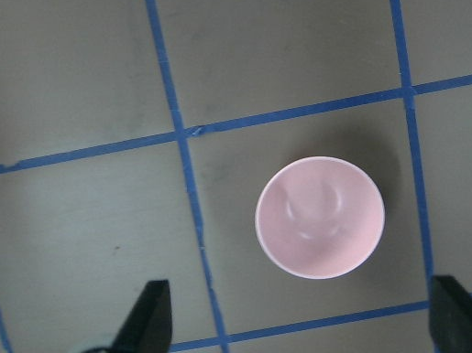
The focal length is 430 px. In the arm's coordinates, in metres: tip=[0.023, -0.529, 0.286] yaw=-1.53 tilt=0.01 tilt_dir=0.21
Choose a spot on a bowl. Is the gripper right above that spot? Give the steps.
Bowl: pixel (320, 210)
Spot straight below the gripper: (281, 173)
Gap right in the image: about 0.041 m
Gap up in the image: about -0.049 m
Image right, in the arm's axes = (cos(yaw), sin(yaw)) = (cos(-1.53), sin(-1.53)) = (0.041, -0.999)
Image up, in the arm's axes = (-sin(yaw), cos(yaw)) = (0.999, 0.041)
Move = gap right * image right + gap up * image up = 0.041 * (0.041, -0.999) + (-0.049) * (0.999, 0.041) = (-0.047, -0.043) m
Goal = tip + move = (0.023, -0.529) + (-0.047, -0.043) = (-0.024, -0.572) m
Length of the move = sqrt((-0.047)^2 + (-0.043)^2) = 0.064 m
Lined up (within 0.02 m)? 0.064 >= 0.02, so no
